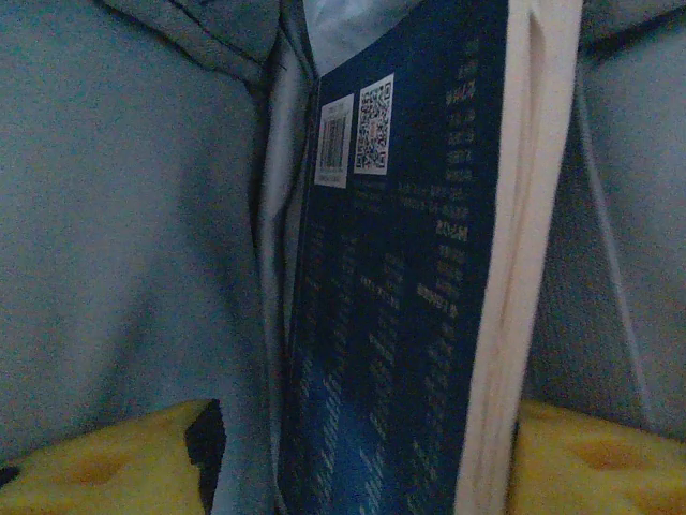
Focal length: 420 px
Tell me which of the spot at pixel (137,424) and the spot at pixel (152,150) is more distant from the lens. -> spot at pixel (152,150)
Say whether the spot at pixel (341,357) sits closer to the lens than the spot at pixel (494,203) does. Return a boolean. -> false
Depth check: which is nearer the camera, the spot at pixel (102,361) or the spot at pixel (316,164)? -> spot at pixel (102,361)
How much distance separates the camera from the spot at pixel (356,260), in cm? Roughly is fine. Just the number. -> 10
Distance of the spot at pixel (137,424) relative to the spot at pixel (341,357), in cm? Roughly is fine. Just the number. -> 5
